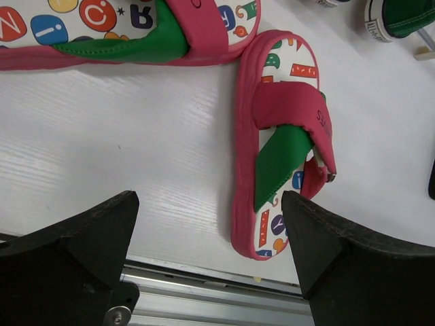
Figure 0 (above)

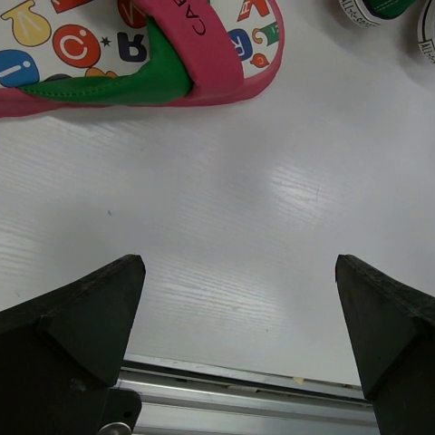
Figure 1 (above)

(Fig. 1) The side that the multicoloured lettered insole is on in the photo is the left.
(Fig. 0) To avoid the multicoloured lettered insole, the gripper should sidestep left.
